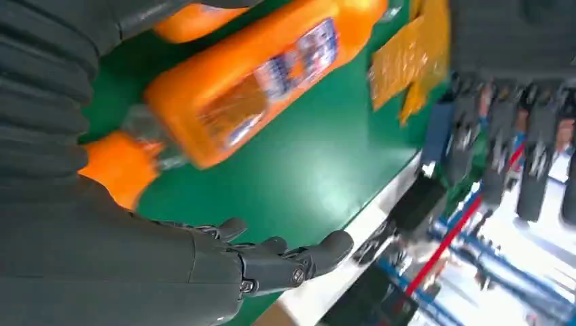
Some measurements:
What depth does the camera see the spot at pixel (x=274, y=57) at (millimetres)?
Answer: 240
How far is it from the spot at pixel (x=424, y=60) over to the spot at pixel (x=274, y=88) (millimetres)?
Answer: 386
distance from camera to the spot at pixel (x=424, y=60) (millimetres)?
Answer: 518
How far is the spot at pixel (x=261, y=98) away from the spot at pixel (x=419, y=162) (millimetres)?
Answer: 651
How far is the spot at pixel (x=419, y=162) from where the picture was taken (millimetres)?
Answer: 781
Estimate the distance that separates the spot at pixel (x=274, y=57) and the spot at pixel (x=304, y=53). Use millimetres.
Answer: 32
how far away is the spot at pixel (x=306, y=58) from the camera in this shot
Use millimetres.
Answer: 261
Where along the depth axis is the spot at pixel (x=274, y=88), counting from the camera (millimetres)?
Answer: 253
